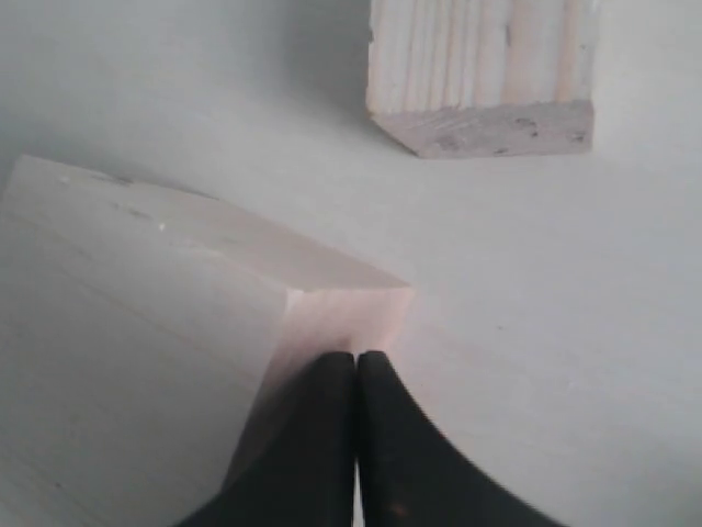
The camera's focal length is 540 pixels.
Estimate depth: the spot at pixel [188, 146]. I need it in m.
approximately 0.212m

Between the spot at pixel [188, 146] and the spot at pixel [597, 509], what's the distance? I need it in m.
approximately 0.182m

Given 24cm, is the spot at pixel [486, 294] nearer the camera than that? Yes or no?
yes

